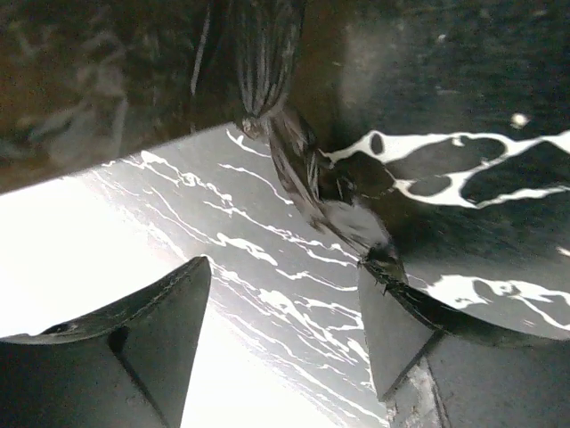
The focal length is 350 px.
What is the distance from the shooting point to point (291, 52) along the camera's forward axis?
0.101m

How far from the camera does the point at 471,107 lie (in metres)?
0.081

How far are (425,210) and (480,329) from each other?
4.6 cm

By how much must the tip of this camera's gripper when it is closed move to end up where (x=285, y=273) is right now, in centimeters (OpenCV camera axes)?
(0.1, 1.4, 6.0)

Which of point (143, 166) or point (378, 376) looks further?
point (143, 166)

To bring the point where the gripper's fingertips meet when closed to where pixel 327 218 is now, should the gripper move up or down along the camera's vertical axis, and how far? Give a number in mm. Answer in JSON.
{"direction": "up", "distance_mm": 19}

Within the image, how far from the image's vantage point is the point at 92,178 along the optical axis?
366 millimetres

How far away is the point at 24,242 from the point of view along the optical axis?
0.474 m

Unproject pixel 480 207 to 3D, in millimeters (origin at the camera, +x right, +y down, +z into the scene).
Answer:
(54, -3, 96)

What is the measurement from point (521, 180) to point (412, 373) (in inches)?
2.11

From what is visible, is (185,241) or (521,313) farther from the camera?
(185,241)

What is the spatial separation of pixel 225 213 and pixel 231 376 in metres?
0.386

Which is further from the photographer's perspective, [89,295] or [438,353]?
[89,295]

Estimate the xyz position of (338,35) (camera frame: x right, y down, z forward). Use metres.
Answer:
(0.014, -0.047, 0.089)

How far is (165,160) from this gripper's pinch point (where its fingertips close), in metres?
0.111

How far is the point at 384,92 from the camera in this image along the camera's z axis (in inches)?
3.62

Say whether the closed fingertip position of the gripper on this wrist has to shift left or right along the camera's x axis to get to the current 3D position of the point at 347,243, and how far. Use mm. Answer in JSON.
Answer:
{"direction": "right", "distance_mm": 28}

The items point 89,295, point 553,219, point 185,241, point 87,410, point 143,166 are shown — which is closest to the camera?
point 87,410

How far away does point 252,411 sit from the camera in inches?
18.29

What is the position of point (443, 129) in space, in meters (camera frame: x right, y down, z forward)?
(0.040, -0.022, 0.089)

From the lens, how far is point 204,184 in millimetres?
200

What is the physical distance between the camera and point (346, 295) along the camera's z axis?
17.9cm

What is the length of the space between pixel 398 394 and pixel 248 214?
0.121 m

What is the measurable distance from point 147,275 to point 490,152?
1.832ft

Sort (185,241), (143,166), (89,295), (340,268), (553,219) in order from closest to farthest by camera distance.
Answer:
(553,219), (340,268), (143,166), (185,241), (89,295)

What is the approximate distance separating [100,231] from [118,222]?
0.151 m

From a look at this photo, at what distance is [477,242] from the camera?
10.5 centimetres
